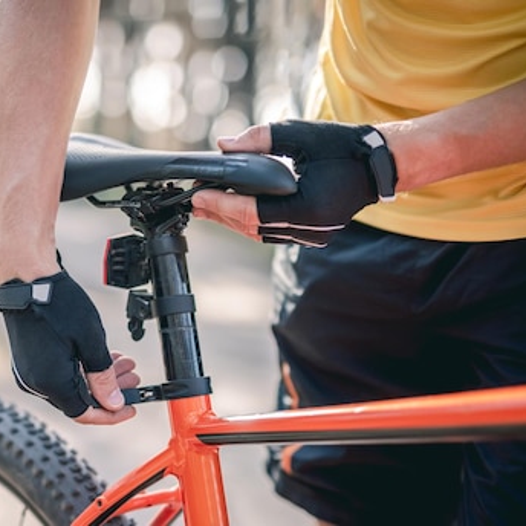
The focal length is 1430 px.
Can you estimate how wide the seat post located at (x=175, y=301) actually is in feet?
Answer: 0.1 feet
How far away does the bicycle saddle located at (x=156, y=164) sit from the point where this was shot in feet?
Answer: 4.0 feet
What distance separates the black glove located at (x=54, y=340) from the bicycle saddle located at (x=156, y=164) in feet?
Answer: 0.6 feet
